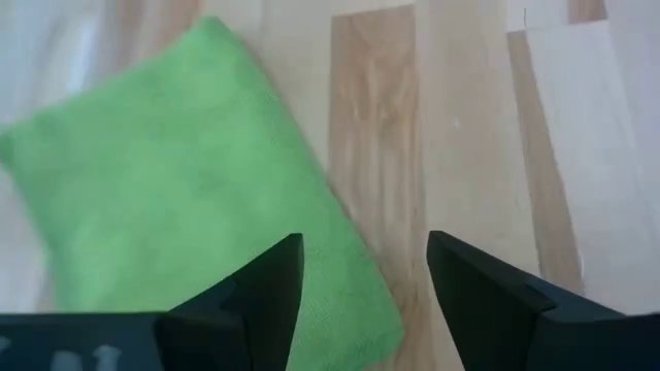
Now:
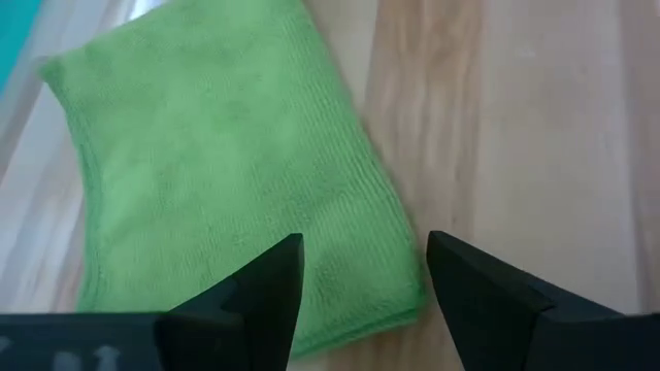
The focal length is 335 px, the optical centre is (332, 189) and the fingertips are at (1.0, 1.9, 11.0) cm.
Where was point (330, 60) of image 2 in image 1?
[295, 129]
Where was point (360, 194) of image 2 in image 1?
[337, 253]
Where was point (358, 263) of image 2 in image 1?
[343, 314]
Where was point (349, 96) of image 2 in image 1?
[317, 164]
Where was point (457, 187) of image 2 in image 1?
[412, 242]
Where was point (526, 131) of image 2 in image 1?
[459, 191]
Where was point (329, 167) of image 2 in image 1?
[307, 231]
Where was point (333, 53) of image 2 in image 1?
[297, 124]
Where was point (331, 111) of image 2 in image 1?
[304, 180]
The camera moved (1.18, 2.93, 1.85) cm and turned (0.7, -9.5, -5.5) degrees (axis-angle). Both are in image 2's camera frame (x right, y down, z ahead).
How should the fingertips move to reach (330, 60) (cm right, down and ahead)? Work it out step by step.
In image 1: (295, 129)
Lens distortion: small
With the camera's turn undone = (295, 129) rotated by (-0.7, 9.5, 5.5) degrees = (356, 133)
Parallax in y = 133 - 60 = 73 px
Pixels from centre = 133 - 189 = -56 px
Depth = (focal length * move down - pixels from centre * move ahead) / parallax = (335 * 2.93 - (-56) * 1.85) / 73 = (981.55 - (-103.6)) / 73 = 1085.15 / 73 = 14.9 cm
Right of the camera = (x - centre x) * depth / focal length = (330 - 332) * 14.9 / 335 = -0.1 cm
Down from the camera = (y - centre y) * depth / focal length = (60 - 189) * 14.9 / 335 = -5.7 cm
Offset = (right, down, depth) - fingertips = (-0.1, -5.7, 14.9) - (1.0, 1.9, 11.0) = (-1.1, -7.6, 3.9) cm
Between the fingers? no
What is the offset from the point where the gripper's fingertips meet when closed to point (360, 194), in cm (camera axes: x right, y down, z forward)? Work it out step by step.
In image 1: (337, 253)
Lens distortion: small
With the camera's turn undone = (337, 253) rotated by (-0.7, 9.5, 5.5) degrees = (387, 261)
Parallax in y = 261 - 194 = 67 px
Pixels from centre = 261 - 189 = 72 px
Depth = (focal length * move down - pixels from centre * move ahead) / parallax = (335 * 2.93 - 72 * 1.85) / 67 = (981.55 - 133.2) / 67 = 848.35 / 67 = 12.7 cm
Right of the camera = (x - centre x) * depth / focal length = (360 - 332) * 12.7 / 335 = 1.1 cm
Down from the camera = (y - centre y) * depth / focal length = (194 - 189) * 12.7 / 335 = 0.2 cm
Offset = (right, down, depth) - fingertips = (1.1, 0.2, 12.7) - (1.0, 1.9, 11.0) = (0.1, -1.7, 1.7) cm
Between the fingers? no
